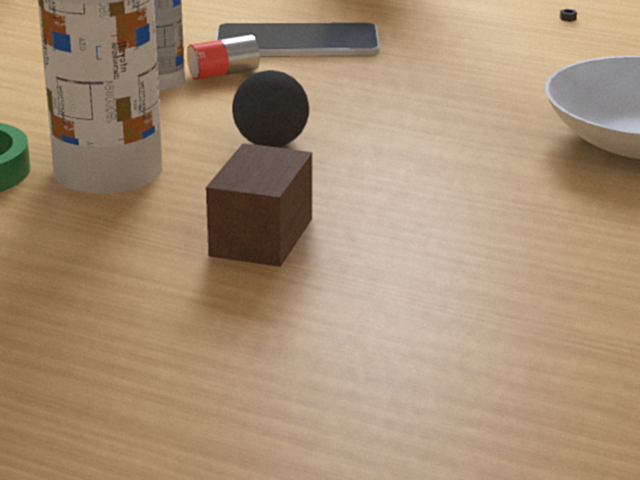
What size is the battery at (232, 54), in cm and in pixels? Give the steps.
Real size ≈ 6.7 cm
Opposite edges: (187, 62), (258, 51)
Apparent size = sqrt((258 - 187)^2 + (62 - 51)^2) = 72 px
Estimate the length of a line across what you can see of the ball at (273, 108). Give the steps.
Real size ≈ 6.2 cm
Opposite edges: (232, 108), (308, 108)
Apparent size = 308 - 232 = 76 px
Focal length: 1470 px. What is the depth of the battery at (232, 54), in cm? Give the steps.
Depth = focal length * real size / apparent size = 1470 * 6.7 / 72 = 136.8 cm
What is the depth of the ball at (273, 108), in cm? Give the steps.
Depth = focal length * real size / apparent size = 1470 * 6.2 / 76 = 119.9 cm
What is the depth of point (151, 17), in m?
1.122
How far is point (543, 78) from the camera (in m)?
1.371
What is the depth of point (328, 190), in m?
1.159
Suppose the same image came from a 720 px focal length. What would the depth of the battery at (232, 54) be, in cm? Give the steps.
Depth = focal length * real size / apparent size = 720 * 6.7 / 72 = 67.0 cm
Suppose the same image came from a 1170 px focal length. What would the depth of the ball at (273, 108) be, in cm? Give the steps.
Depth = focal length * real size / apparent size = 1170 * 6.2 / 76 = 95.4 cm
